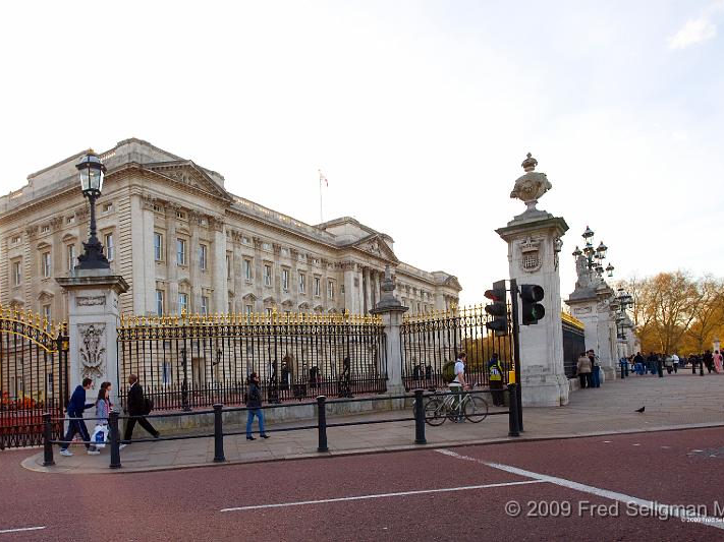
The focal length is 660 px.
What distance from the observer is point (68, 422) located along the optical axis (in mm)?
14165

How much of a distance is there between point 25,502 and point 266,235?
58.0 meters

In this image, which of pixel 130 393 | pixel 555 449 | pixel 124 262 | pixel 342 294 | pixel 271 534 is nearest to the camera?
pixel 271 534

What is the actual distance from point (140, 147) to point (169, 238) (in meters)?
7.05

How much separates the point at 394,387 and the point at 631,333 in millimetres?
46970

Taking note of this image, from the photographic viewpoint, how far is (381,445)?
11680mm

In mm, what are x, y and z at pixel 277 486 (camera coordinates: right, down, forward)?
(-1066, 2722, 8380)

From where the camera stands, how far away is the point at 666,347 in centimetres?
7646

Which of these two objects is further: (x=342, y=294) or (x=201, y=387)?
(x=342, y=294)

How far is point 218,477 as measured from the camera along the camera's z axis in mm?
9503

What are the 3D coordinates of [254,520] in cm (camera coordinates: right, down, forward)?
(-105, 243, 649)

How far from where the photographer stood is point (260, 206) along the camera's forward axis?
6585 centimetres

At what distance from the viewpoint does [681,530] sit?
5.30 meters

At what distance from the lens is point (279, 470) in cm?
986

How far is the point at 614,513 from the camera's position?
597cm

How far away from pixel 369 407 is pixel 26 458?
906 centimetres

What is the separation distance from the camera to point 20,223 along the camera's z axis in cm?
5553

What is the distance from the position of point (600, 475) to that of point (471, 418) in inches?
289

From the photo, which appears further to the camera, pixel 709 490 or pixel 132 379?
pixel 132 379

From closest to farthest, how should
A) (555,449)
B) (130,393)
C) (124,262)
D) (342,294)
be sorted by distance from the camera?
(555,449)
(130,393)
(124,262)
(342,294)

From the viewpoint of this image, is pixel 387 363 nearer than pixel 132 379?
No

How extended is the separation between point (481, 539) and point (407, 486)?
2480mm

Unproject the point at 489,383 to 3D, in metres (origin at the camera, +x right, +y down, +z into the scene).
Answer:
(3.30, 2.94, 17.27)
